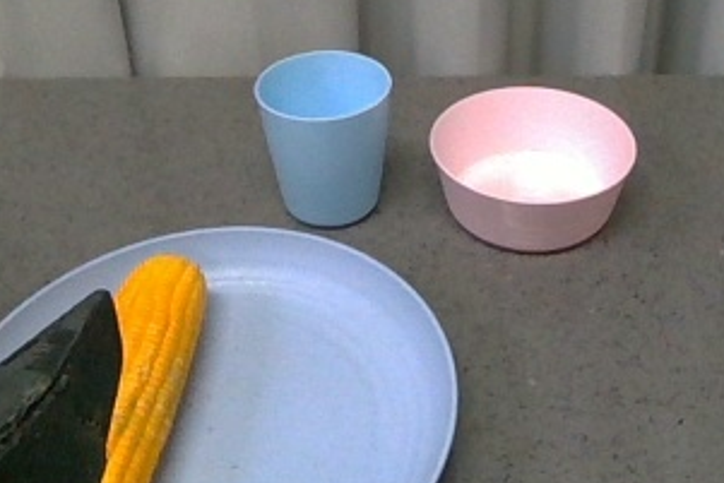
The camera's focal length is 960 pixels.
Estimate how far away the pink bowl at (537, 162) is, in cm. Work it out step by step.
Physical size ≈ 11.1 cm
Opposite edges: (438, 169), (628, 169)
Size in pixels = 628 − 438 = 190 px
Depth = focal length × physical size / size in pixels = 960 × 11.1 / 190 = 56.1 cm
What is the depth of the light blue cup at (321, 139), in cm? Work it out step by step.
Physical size ≈ 6.5 cm
Opposite edges: (268, 139), (386, 139)
Size in pixels = 386 − 268 = 118 px
Depth = focal length × physical size / size in pixels = 960 × 6.5 / 118 = 52.9 cm
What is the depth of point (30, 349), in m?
0.085
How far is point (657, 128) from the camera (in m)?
0.650
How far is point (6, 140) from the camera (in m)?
0.641
